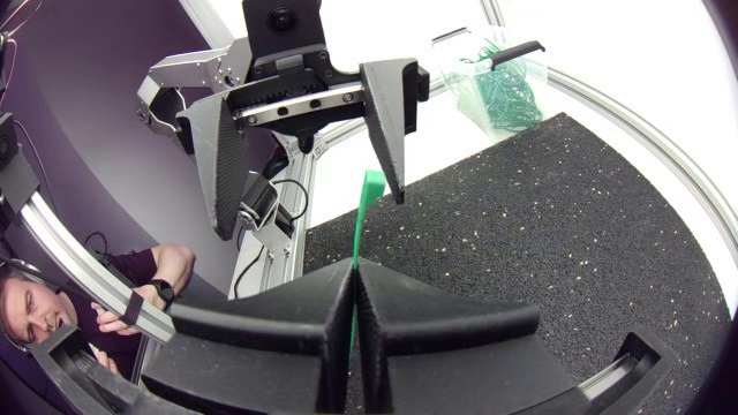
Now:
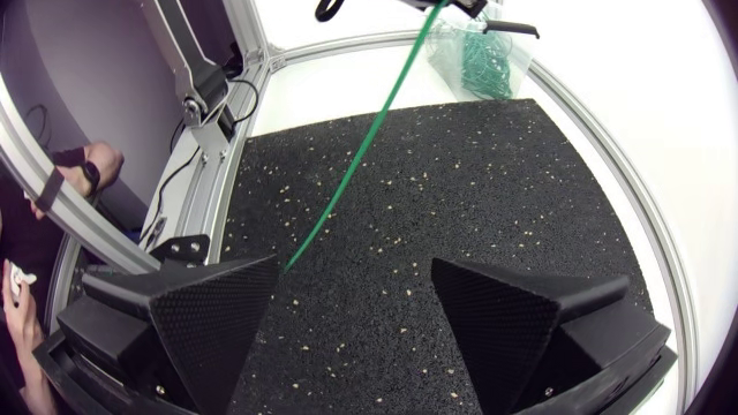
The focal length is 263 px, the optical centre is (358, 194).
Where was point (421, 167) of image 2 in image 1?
[471, 226]
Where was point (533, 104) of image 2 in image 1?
[564, 117]
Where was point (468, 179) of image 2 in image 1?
[517, 225]
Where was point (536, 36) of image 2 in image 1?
[542, 49]
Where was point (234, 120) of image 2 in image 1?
[291, 217]
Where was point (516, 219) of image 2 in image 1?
[569, 252]
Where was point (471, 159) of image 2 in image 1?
[516, 203]
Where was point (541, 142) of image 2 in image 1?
[581, 158]
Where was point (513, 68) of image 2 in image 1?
[534, 86]
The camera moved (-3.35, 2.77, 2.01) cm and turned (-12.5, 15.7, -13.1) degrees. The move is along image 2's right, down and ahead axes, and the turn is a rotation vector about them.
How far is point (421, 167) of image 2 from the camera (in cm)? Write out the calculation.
Match in image 1: (471, 226)
Lens distortion: too large to triangulate
Depth by eye ~ 35.9 cm
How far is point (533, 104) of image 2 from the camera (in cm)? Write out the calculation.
Match in image 1: (564, 117)
Lens distortion: too large to triangulate
Depth by eye ~ 42.4 cm
